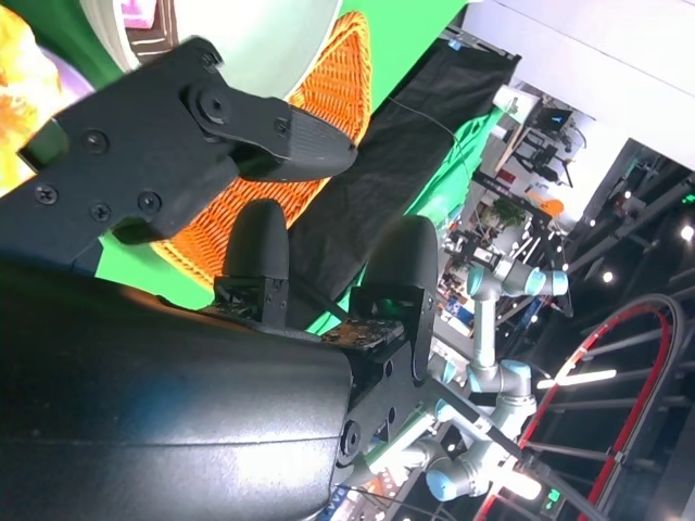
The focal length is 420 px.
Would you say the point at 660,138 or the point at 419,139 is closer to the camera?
the point at 419,139

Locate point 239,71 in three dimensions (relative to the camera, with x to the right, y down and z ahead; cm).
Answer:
(-9.6, -15.7, 34.8)

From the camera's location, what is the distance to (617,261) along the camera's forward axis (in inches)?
193.67

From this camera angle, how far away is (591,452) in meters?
3.752

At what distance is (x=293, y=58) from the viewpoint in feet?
1.143

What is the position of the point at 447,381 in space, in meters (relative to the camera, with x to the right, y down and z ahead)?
(0.325, 0.426, 1.464)

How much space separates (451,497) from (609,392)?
3.484 metres

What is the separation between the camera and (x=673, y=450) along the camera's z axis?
9.878 ft

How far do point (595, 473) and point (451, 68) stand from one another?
161.63 inches

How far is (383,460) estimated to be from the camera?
4.524ft

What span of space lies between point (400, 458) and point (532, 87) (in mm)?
2220

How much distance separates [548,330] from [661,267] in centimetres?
141.4

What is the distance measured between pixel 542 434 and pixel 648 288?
196.4cm

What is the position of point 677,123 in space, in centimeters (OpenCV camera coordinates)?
(158.1, -67.0, 204.0)

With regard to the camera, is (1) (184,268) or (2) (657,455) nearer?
(1) (184,268)

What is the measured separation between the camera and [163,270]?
0.479m

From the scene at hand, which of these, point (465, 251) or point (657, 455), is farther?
point (657, 455)

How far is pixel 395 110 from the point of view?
1079 mm

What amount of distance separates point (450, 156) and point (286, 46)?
765mm

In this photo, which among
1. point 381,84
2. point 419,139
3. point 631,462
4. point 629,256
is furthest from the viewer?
point 629,256

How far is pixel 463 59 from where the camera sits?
1.073m

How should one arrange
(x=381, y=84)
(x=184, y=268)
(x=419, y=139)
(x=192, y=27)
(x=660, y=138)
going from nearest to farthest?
(x=192, y=27), (x=184, y=268), (x=381, y=84), (x=419, y=139), (x=660, y=138)

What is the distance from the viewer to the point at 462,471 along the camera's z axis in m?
1.529
